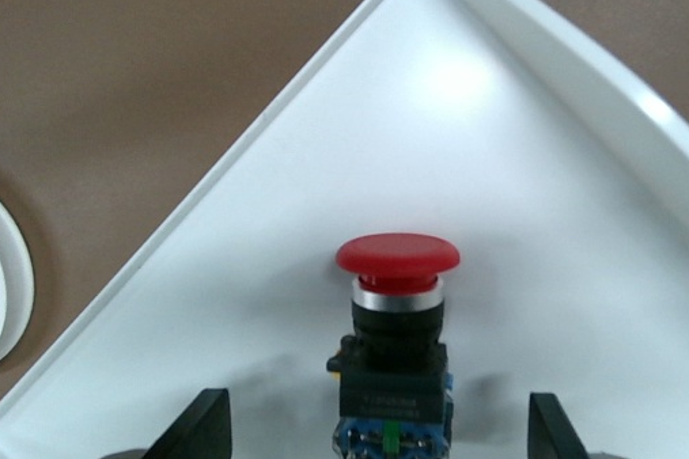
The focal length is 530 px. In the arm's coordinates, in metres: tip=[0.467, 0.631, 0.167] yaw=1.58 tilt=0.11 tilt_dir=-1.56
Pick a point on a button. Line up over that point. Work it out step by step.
Button: at (392, 357)
Where the gripper would land: (388, 395)
Gap right in the image ≈ 0.000 m
Gap up in the image ≈ 0.012 m
Image right, in the arm's axes = (cos(yaw), sin(yaw)) = (cos(1.58), sin(1.58)) = (-0.009, 1.000)
Image up, in the arm's axes = (-sin(yaw), cos(yaw)) = (-1.000, -0.009)
Move = gap right × image right + gap up × image up = 0.000 × (-0.009, 1.000) + 0.012 × (-1.000, -0.009) = (-0.012, 0.000) m
New position = tip + move = (0.467, 0.631) + (-0.012, 0.000) = (0.455, 0.631) m
Distance to move = √((-0.012)² + 0.000²) = 0.012 m
Lined up already (within 0.02 m)? 0.012 < 0.02, so yes
